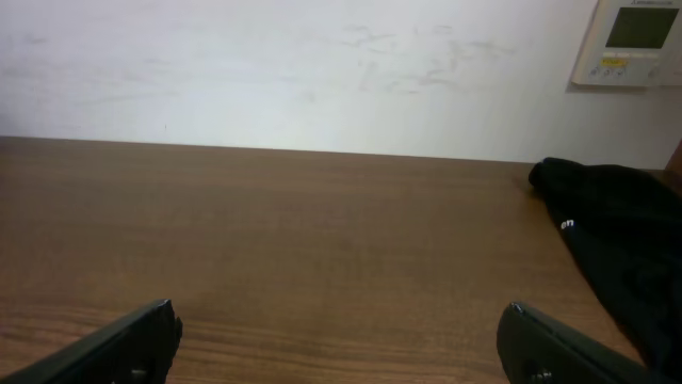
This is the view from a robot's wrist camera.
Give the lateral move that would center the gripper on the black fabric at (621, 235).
Right by 32.3 cm
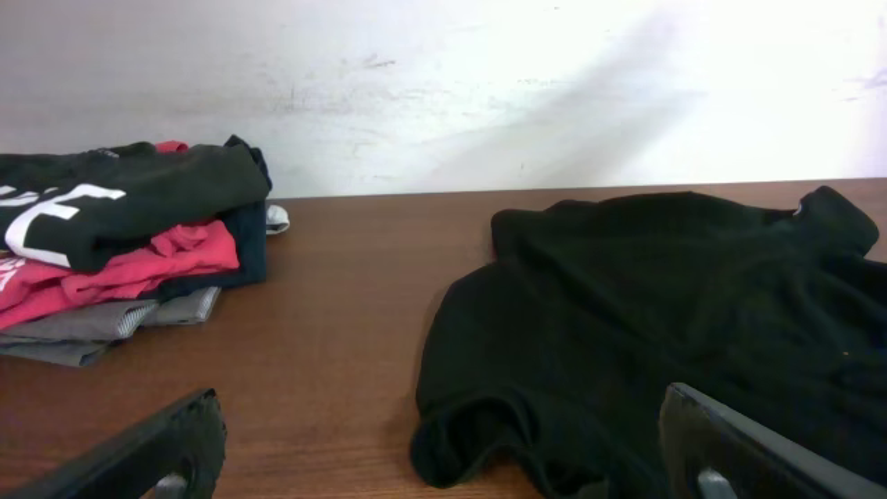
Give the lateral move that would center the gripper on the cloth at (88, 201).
Left by 27.5 cm
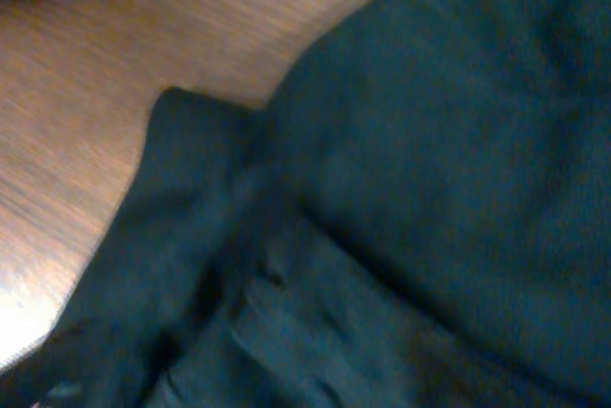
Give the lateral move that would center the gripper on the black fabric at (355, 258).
Right by 5.4 cm
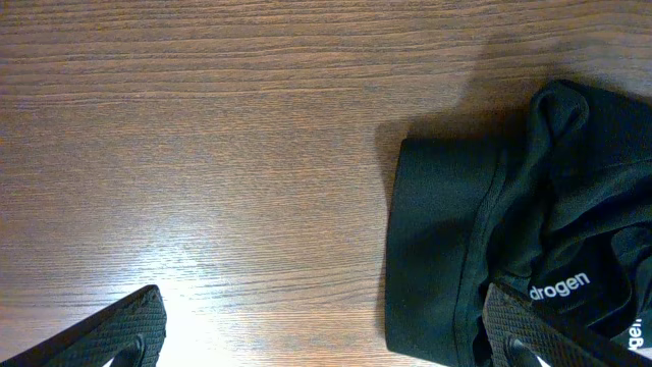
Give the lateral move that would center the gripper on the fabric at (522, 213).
Right by 13.0 cm
